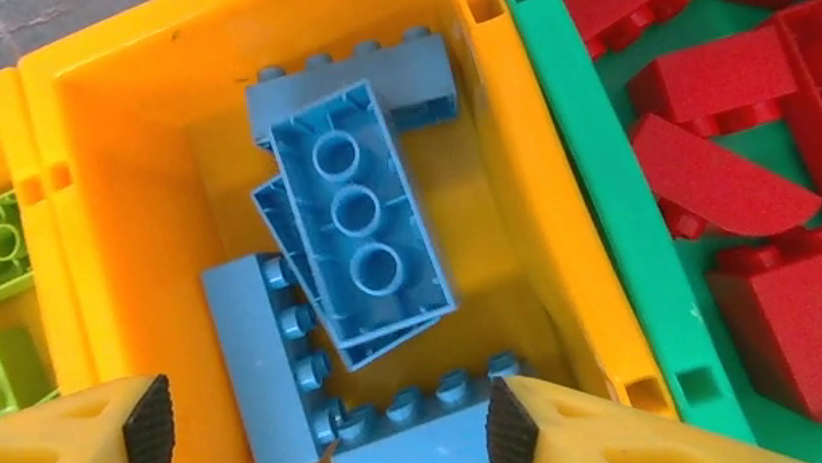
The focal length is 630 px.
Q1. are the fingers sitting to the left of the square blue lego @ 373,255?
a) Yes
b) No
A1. a

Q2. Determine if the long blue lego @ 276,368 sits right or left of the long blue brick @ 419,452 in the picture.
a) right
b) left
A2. b

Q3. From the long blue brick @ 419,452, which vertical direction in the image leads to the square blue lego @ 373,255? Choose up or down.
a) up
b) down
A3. a

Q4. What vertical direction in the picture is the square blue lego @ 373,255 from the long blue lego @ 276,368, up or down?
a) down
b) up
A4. b

